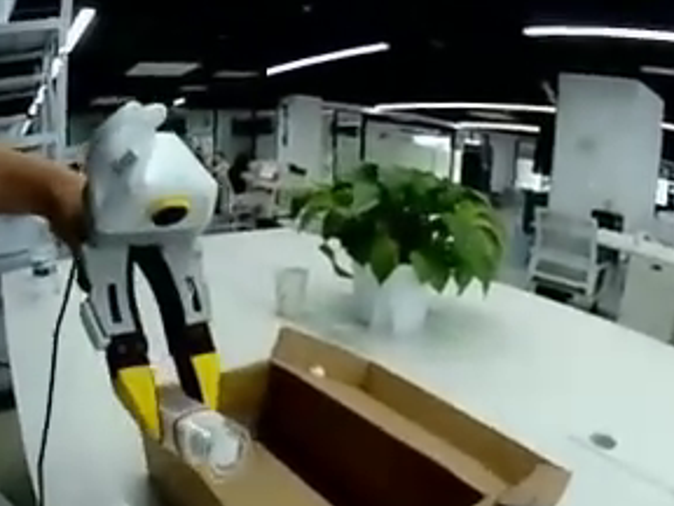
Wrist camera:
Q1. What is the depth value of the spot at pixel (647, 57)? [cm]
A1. Approximately 446.6 centimeters.

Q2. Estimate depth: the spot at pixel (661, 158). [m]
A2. 5.027 meters.

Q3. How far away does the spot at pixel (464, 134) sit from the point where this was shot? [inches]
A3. Its depth is about 245.4 inches.

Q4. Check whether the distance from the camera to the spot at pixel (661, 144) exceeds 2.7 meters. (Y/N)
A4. Y

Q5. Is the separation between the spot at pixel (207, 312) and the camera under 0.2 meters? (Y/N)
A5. N

